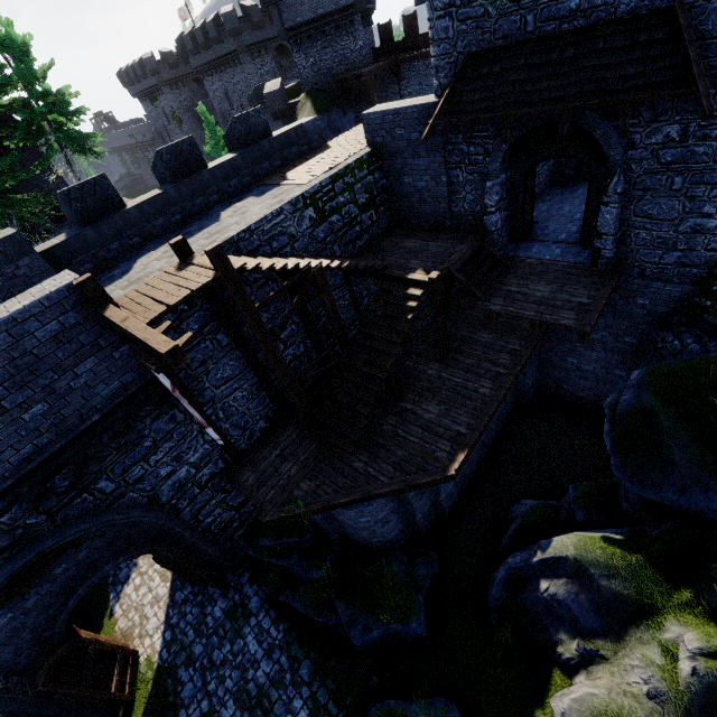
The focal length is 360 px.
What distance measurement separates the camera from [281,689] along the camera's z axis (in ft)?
33.0

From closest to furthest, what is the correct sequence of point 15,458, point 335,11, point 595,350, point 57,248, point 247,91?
point 15,458 < point 57,248 < point 595,350 < point 335,11 < point 247,91

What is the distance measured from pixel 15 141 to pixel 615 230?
31807 millimetres

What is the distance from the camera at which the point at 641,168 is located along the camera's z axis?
8.58m

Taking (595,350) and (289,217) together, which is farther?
(595,350)

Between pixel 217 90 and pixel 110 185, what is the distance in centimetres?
4376

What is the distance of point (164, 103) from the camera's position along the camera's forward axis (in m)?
51.7

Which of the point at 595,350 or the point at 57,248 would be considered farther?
the point at 595,350

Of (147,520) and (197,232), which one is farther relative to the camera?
(197,232)

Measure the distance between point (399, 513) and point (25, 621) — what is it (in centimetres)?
1026

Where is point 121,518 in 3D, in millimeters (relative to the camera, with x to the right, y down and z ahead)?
(-6083, 4098, 9203)

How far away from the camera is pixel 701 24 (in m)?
6.70

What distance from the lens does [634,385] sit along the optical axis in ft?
29.2

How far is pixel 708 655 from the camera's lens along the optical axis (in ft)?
21.6

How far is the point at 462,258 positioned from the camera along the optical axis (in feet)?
36.6

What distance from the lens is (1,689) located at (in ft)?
29.2

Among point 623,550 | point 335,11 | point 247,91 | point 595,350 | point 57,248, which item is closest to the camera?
point 623,550

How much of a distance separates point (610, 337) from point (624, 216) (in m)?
4.03

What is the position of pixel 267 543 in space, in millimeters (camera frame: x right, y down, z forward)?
(-3028, 6150, 11891)

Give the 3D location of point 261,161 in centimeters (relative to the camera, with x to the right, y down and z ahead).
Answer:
(-355, -721, 1314)

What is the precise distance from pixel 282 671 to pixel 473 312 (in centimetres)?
1329

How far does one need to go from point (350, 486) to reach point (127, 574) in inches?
435

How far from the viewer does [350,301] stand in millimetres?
13703
